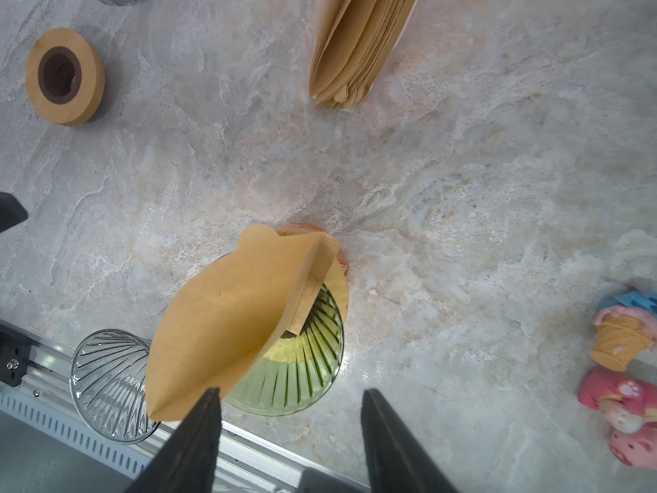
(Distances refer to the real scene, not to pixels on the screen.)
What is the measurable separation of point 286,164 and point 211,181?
0.09 m

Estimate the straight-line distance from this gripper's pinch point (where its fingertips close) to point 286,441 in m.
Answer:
0.29

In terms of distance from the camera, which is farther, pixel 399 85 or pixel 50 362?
pixel 50 362

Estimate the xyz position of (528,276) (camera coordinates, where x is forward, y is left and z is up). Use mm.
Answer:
(301, -194, -28)

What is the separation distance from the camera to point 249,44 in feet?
0.97

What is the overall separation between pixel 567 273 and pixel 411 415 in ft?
0.67

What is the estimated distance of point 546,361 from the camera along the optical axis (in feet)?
1.01

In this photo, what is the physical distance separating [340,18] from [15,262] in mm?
501

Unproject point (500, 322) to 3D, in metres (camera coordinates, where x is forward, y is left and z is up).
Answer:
(0.306, -0.171, -0.072)

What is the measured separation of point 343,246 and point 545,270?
0.643ft

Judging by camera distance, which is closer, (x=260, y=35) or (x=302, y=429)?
(x=260, y=35)

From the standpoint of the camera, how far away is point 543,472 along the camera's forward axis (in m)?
0.32

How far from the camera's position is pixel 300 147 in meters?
0.30

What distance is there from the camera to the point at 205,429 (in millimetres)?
68

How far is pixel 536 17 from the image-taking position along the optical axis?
284 mm

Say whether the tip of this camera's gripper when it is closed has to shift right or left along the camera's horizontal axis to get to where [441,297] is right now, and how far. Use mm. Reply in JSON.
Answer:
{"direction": "right", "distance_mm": 129}

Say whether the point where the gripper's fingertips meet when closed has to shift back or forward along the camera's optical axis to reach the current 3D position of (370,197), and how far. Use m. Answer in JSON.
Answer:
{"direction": "forward", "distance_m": 0.209}

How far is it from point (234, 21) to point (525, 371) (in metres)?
0.47

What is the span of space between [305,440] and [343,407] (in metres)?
0.06

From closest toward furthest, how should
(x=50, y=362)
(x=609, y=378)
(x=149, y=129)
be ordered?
(x=609, y=378) → (x=149, y=129) → (x=50, y=362)

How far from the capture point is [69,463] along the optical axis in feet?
1.14

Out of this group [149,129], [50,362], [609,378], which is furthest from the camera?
[50,362]

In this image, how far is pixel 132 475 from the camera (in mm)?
341

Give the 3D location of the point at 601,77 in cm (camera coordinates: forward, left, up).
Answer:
(28.6, -24.2, 14.3)

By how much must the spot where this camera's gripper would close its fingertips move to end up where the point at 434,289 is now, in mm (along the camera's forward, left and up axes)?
(214, -122, 8)

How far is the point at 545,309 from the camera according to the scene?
0.30 metres

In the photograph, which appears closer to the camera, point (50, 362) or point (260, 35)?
point (260, 35)
